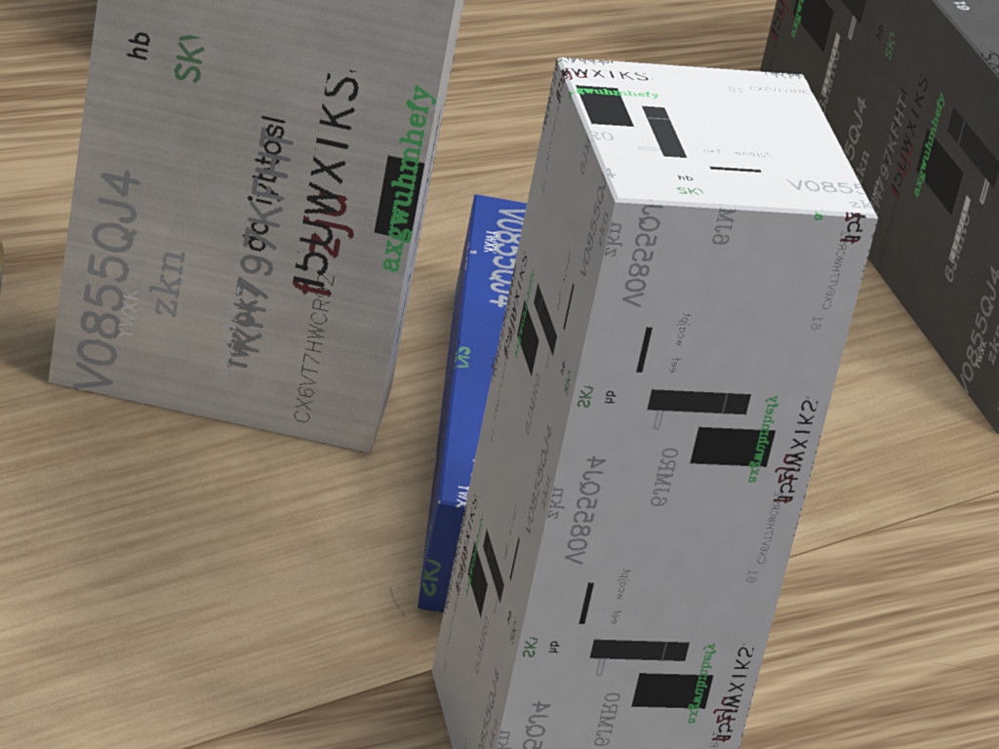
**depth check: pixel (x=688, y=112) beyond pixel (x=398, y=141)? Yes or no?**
No

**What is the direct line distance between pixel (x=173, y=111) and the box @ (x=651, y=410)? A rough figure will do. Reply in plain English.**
The straight-line distance between pixel (x=173, y=111) and the box @ (x=651, y=410) is 9 inches.

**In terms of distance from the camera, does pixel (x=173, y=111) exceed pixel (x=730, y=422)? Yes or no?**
Yes

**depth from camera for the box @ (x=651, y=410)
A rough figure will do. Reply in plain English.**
The z-distance from the camera to the box @ (x=651, y=410) is 35 inches.

